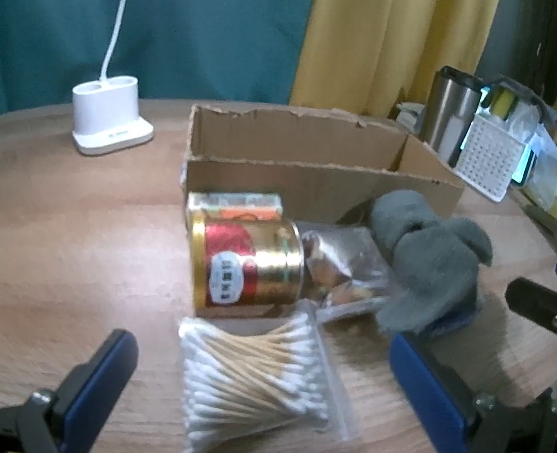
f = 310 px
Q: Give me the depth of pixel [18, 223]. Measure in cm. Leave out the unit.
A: 20.5
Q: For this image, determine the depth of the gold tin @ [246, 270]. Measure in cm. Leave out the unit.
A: 16.0
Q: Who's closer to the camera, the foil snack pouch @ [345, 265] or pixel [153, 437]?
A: pixel [153, 437]
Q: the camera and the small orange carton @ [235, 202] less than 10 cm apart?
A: No
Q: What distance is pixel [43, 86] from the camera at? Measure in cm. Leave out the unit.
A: 40.5
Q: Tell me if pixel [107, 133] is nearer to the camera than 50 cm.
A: Yes
